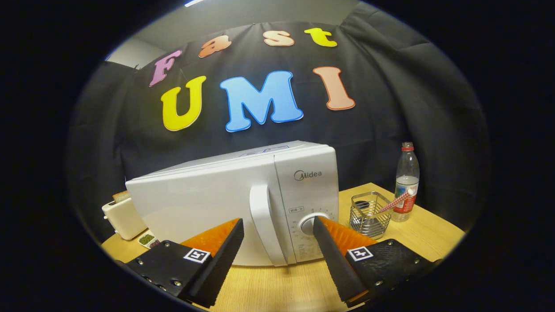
Who's closer to the camera, the point at (359, 148) or the round dial near (309, 225)?
Answer: the round dial near (309, 225)
Range to the white microwave near (204, 199)?
Answer: 6.3 inches
How far do you reckon the white microwave near (204, 199) is from the point at (307, 266)?
Answer: 8.9 inches
how far is the round dial near (309, 225) from the point at (192, 216) in real life
Answer: 6.4 inches
Depth to the point at (192, 216), please.
Answer: 6.5 inches
Camera-to-point at (264, 86) range?
Answer: 23.5 inches
Say whether the point at (198, 148) sits closer to the lens than the point at (324, 174) does.
Answer: no
Estimate depth: the point at (343, 143).
Answer: 23.8 inches
